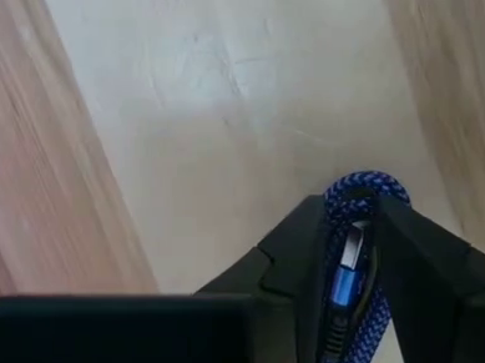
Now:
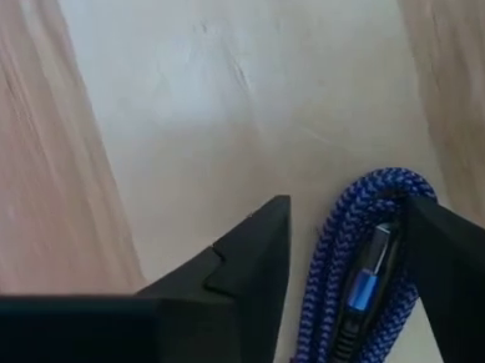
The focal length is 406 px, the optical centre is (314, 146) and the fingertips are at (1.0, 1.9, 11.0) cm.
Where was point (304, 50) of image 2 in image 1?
[293, 53]
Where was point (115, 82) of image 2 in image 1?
[112, 95]
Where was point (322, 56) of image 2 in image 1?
[310, 59]
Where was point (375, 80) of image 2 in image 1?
[364, 79]
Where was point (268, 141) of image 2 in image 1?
[262, 142]
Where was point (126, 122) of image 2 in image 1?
[125, 131]
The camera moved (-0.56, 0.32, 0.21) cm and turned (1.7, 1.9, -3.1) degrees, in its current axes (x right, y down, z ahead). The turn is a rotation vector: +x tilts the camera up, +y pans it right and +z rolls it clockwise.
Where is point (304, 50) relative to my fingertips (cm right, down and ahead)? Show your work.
Same point in image 1: (293, 53)
Lens distortion: small
Corrected for the turn = (293, 53) rotated by (-1.7, -1.9, 3.1) degrees = (284, 64)
Shift in x = 284 − 304 = -20 px
Pixels from centre = 284 − 314 = -30 px
Depth = (focal length × move right − pixels from centre × move ahead) / shift = (406 × (-0.56) − (-30) × 0.21) / (-20) = (-227.36 − (-6.3)) / (-20) = -221.06 / (-20) = 11.1 cm
Right of the camera = (x − centre x) × depth / focal length = (304 − 314) × 11.1 / 406 = -0.3 cm
Down from the camera = (y − centre y) × depth / focal length = (50 − 146) × 11.1 / 406 = -2.6 cm
From the fingertips = (right, down, depth) − fingertips = (-0.3, -2.6, 11.1) − (1.0, 1.9, 11.0) = (-1.3, -4.5, 0.1) cm
Would the fingertips close on that exact spot? no
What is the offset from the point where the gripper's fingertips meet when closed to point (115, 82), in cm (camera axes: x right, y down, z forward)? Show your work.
Same point in image 1: (112, 95)
Lens distortion: small
Corrected for the turn = (112, 95) rotated by (-1.7, -1.9, 3.1) degrees = (99, 95)
Shift in x = 99 − 115 = -16 px
Pixels from centre = 99 − 314 = -215 px
Depth = (focal length × move right − pixels from centre × move ahead) / shift = (406 × (-0.56) − (-215) × 0.21) / (-16) = (-227.36 − (-45.15)) / (-16) = -182.21 / (-16) = 11.4 cm
Right of the camera = (x − centre x) × depth / focal length = (115 − 314) × 11.4 / 406 = -5.6 cm
Down from the camera = (y − centre y) × depth / focal length = (82 − 146) × 11.4 / 406 = -1.8 cm
From the fingertips = (right, down, depth) − fingertips = (-5.6, -1.8, 11.4) − (1.0, 1.9, 11.0) = (-6.6, -3.7, 0.4) cm
Would the fingertips close on that exact spot? no
